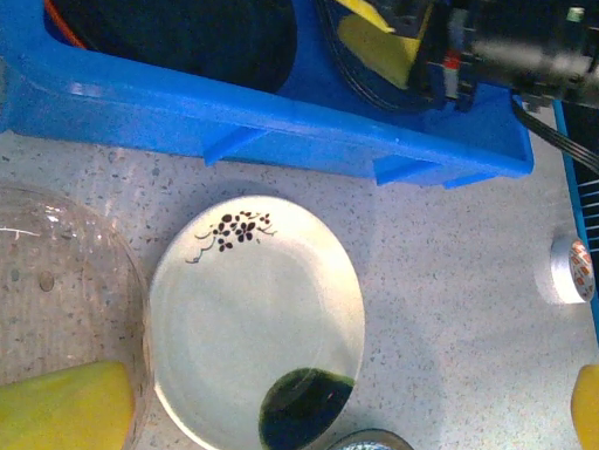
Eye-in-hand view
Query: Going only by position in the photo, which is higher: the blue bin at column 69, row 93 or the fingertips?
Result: the blue bin at column 69, row 93
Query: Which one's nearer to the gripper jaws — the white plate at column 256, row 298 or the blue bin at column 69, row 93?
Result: the blue bin
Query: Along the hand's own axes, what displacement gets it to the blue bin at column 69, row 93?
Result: 92 mm left, then 43 mm up, then 80 mm forward
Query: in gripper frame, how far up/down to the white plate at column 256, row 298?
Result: 98 mm down
